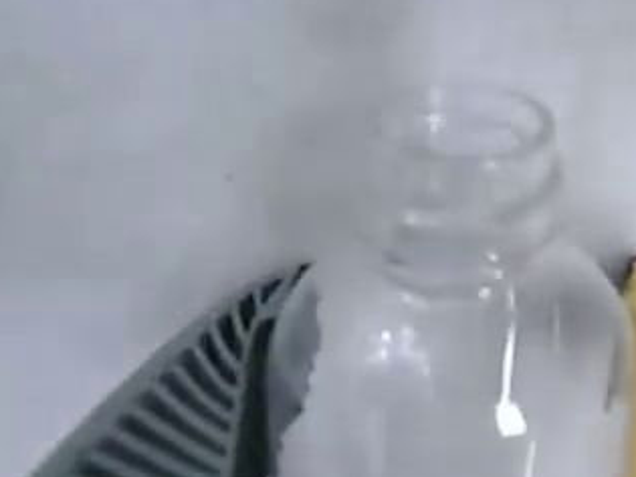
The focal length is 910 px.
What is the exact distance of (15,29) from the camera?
111 mm

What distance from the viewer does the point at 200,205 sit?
0.121m

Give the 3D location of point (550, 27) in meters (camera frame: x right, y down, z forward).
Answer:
(0.028, -0.025, 0.105)

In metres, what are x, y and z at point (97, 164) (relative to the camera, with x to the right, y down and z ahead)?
(-0.028, -0.009, 0.119)

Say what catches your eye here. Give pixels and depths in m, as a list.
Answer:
- uncapped bottle (455,433): 0.126 m

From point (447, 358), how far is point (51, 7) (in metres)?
0.068

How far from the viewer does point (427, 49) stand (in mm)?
108

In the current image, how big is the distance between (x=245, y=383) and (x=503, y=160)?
47 mm

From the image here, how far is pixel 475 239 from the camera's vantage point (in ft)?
0.421

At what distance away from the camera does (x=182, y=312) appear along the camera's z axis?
129 millimetres

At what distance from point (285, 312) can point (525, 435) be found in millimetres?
38

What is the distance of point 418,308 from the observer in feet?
0.425

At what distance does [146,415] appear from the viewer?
0.401 feet

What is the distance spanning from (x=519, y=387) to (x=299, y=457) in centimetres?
3.2

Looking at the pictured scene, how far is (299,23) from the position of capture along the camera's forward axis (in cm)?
10.8
